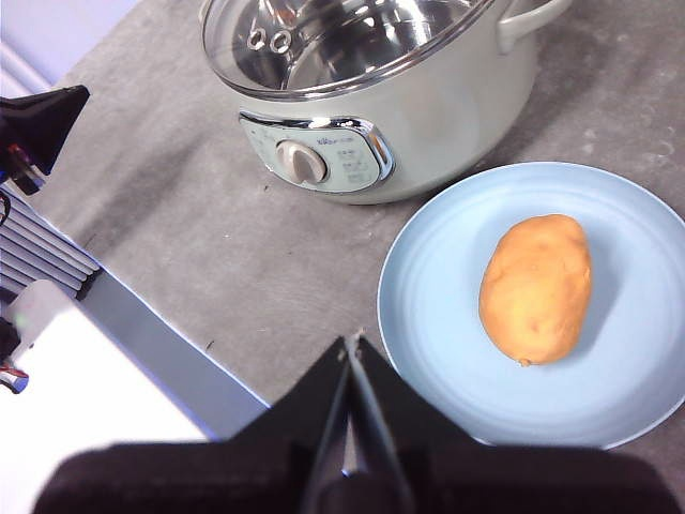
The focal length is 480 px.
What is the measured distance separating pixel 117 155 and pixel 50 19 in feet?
2.802

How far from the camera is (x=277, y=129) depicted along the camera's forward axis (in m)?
0.327

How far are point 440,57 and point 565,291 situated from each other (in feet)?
0.507

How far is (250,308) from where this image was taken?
1.323 ft

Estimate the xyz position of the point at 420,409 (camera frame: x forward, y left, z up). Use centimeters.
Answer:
(9.1, -1.3, -2.9)

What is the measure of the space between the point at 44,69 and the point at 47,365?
3.555 ft

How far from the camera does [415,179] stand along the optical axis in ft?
1.167

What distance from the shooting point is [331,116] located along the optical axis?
0.307 meters

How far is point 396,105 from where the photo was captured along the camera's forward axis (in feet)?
0.990

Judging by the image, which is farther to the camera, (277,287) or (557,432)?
(277,287)

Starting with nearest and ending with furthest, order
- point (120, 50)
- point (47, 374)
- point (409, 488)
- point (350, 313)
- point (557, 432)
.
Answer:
point (409, 488), point (557, 432), point (350, 313), point (47, 374), point (120, 50)

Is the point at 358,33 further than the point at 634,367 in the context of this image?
Yes

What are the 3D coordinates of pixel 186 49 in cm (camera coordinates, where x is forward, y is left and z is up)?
(64.2, 21.8, 27.2)

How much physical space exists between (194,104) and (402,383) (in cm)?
55.2

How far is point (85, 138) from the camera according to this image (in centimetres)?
62.0

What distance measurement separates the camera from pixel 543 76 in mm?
416

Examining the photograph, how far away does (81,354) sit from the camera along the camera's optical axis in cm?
44.3

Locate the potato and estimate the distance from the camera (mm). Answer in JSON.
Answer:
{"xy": [535, 287], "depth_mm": 269}

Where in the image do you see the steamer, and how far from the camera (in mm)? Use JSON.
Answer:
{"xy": [428, 119], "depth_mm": 317}

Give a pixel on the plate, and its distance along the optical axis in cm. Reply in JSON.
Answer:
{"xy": [439, 311], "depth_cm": 34.2}
